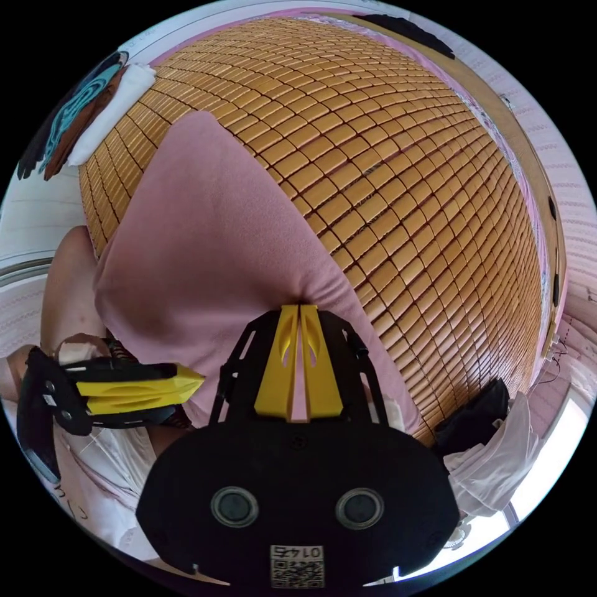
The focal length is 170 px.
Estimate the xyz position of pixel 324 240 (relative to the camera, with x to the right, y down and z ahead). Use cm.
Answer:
(2.9, -7.1, 18.5)

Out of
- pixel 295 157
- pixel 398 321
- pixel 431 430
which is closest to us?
pixel 295 157

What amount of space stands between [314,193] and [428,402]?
15.17 inches

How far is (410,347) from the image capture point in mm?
222

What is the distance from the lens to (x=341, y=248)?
189 mm

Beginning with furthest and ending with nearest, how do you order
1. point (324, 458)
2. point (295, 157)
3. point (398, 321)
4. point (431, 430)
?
point (431, 430), point (398, 321), point (295, 157), point (324, 458)

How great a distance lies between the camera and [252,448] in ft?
0.14

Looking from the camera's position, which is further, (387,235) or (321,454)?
(387,235)

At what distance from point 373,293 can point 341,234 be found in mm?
80

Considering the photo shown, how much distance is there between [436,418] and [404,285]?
316mm

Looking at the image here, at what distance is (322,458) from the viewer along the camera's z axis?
0.04 m

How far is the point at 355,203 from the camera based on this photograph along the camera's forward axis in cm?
17.9

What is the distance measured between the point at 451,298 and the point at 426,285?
5.9 cm

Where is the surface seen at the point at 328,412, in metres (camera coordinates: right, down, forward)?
(0.011, 0.040, 0.058)

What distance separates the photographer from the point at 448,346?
0.739 ft

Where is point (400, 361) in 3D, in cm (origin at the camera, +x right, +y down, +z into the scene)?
(15.0, 8.4, 22.4)

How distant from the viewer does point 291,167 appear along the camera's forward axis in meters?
0.17

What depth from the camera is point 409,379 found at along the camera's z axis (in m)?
0.23

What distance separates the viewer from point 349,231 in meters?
0.19

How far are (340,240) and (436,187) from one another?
185 millimetres

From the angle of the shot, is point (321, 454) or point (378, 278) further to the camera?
point (378, 278)

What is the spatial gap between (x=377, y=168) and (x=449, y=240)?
14.9cm

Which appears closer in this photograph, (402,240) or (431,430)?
(402,240)
